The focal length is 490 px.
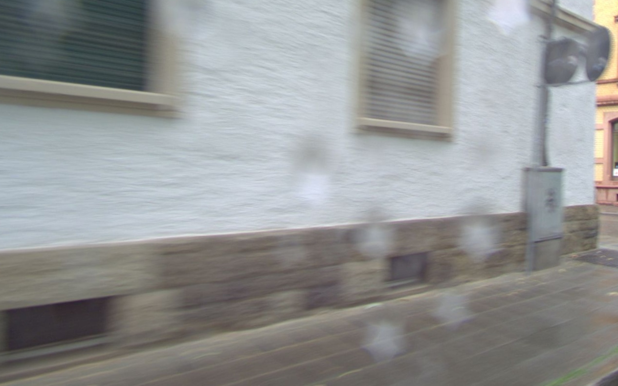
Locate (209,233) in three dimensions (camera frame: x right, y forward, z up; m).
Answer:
(-0.75, 3.89, -0.30)

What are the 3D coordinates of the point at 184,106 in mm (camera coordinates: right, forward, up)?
(-899, 3661, 616)

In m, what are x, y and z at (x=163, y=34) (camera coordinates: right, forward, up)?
(-1.02, 3.55, 1.09)

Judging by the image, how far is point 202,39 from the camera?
12.2 feet

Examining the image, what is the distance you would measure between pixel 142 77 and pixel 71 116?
58cm

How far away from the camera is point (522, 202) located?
6.24 m

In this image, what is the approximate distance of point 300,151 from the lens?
430 centimetres

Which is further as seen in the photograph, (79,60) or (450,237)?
(450,237)

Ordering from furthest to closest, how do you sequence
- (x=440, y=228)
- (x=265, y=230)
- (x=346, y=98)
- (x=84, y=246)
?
(x=440, y=228)
(x=346, y=98)
(x=265, y=230)
(x=84, y=246)

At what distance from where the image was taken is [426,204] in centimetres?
520

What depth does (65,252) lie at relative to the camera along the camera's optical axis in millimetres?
3315

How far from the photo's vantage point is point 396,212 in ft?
16.3

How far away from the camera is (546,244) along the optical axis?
6394 mm

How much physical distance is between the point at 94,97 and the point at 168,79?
0.52 metres

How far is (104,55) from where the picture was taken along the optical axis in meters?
3.49

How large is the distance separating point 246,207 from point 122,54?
141 centimetres

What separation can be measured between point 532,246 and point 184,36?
198 inches

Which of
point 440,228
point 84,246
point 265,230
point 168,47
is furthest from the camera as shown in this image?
point 440,228

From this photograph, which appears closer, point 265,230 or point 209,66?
point 209,66

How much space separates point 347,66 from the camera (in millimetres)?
4531

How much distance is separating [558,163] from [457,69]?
3105mm

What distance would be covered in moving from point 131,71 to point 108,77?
175 mm

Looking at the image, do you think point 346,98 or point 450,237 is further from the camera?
point 450,237
